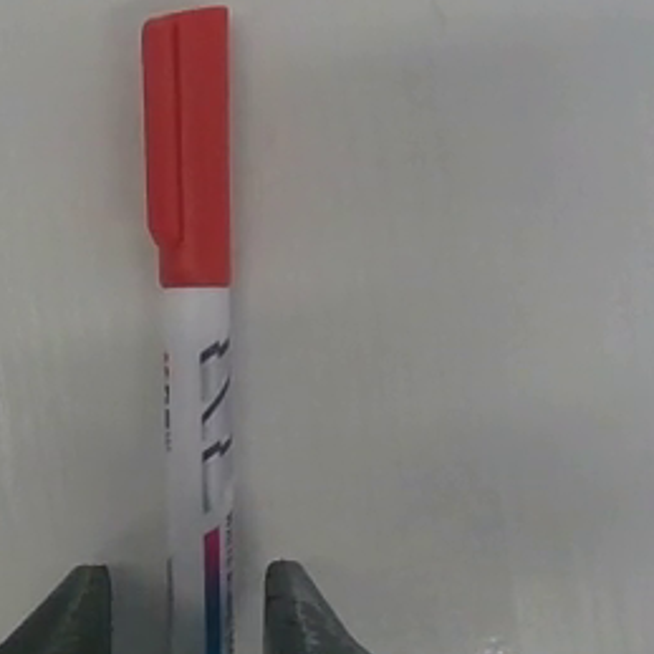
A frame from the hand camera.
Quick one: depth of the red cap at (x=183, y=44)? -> 138 mm
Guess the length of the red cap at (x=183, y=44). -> 38 mm
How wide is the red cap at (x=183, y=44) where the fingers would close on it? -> 12 mm
